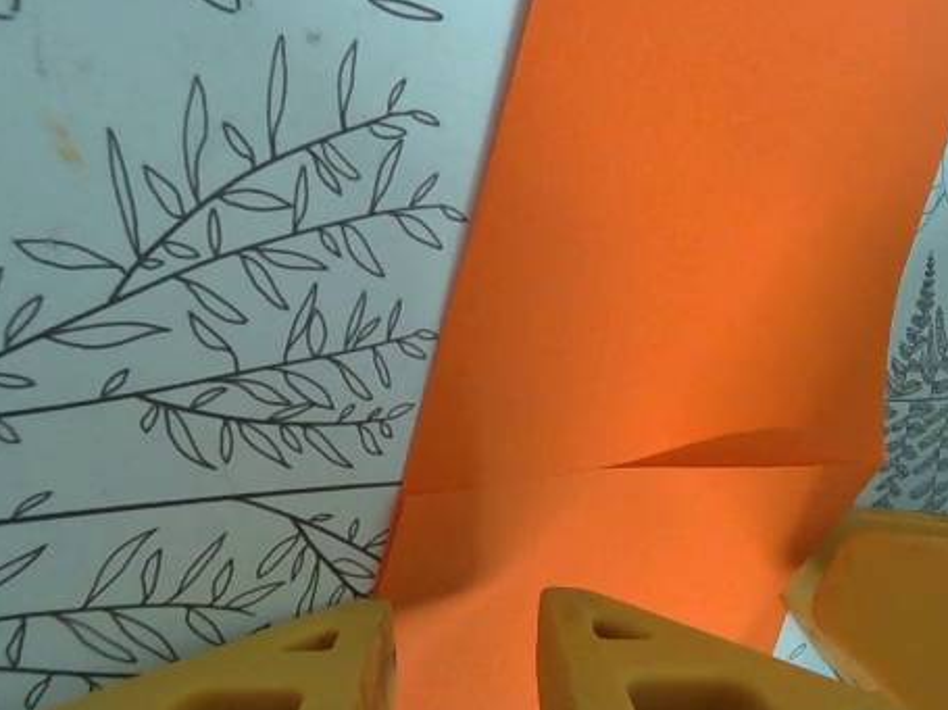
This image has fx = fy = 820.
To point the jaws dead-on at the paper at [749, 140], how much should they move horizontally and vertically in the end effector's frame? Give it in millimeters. Right: 37 mm / up: 48 mm.
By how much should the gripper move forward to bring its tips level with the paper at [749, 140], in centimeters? 3.9 cm.
